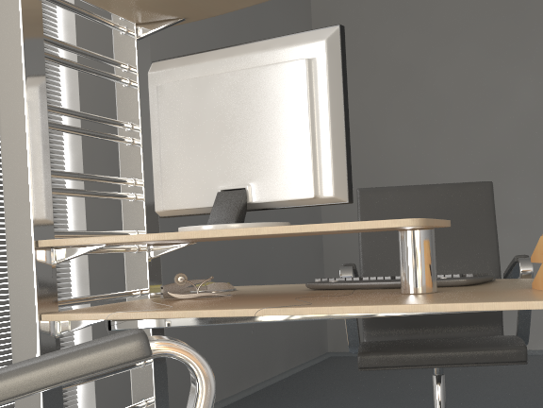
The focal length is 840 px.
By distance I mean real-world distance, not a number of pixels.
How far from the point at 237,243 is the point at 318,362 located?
1537 millimetres

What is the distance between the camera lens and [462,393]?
14.6 feet

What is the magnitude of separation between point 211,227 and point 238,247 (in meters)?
3.19

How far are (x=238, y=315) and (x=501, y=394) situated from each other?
3.12 m

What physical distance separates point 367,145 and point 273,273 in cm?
143

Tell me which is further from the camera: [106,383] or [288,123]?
[106,383]

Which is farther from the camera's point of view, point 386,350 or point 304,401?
point 304,401

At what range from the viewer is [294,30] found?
6.09 metres

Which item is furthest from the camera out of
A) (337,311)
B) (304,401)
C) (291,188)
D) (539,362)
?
(539,362)

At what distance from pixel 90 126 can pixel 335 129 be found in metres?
2.06

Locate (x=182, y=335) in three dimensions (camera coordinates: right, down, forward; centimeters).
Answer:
(-44, 66, 421)

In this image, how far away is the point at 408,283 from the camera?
179 cm

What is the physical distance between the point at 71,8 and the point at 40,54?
0.22m

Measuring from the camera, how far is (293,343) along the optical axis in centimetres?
566

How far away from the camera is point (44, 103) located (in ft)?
6.23

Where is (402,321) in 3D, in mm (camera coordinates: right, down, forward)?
(450, 405, 2844)

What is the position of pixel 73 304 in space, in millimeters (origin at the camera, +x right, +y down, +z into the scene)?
(-462, 236, 1984)

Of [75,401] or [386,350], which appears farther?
[75,401]

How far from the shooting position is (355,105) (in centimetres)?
632

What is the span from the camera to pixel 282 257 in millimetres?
5566

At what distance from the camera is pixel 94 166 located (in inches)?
142

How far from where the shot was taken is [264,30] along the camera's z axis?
218 inches

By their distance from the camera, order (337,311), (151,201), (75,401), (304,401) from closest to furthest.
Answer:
(337,311)
(151,201)
(75,401)
(304,401)
